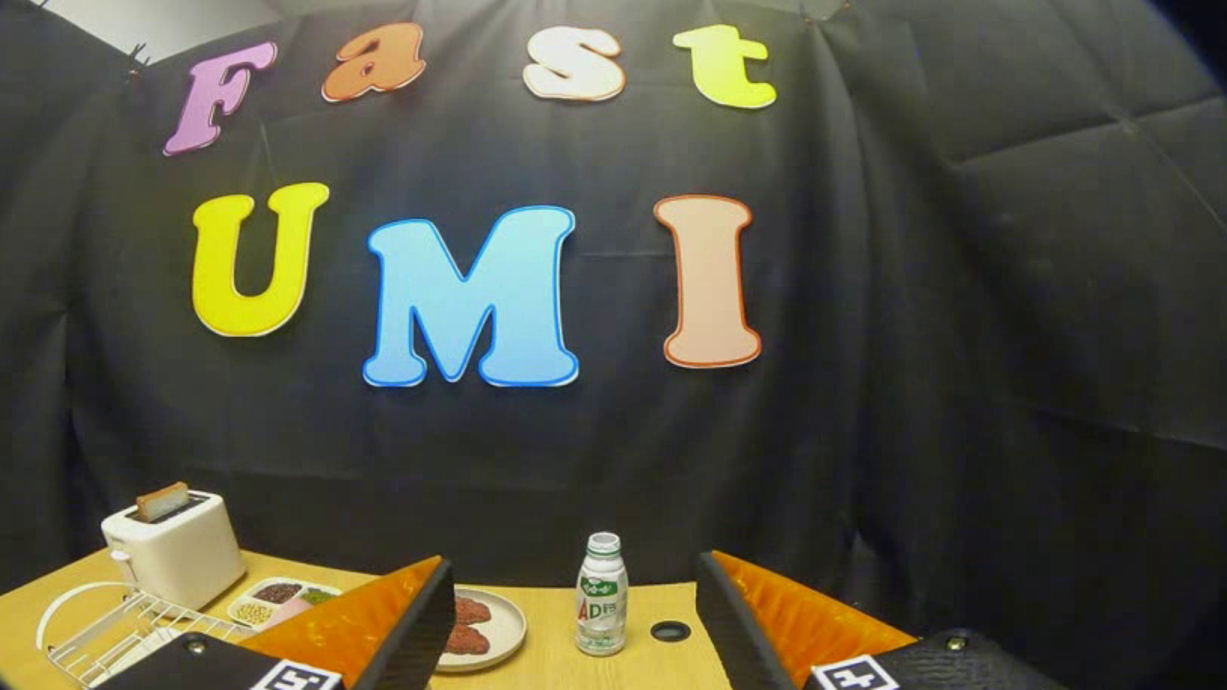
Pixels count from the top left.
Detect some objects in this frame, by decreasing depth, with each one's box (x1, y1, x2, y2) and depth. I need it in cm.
- colorful letter sign: [673, 24, 777, 109], 72.6 cm
- colorful letter sign: [522, 26, 626, 101], 71.7 cm
- colorful letter sign: [653, 195, 761, 368], 71.5 cm
- colorful letter sign: [362, 205, 578, 387], 70.5 cm
- colorful letter sign: [321, 23, 426, 103], 70.3 cm
- colorful letter sign: [192, 183, 329, 337], 68.6 cm
- white plate: [436, 587, 527, 673], 57.7 cm
- white bottle: [577, 531, 628, 655], 50.0 cm
- food tray: [223, 577, 343, 631], 49.5 cm

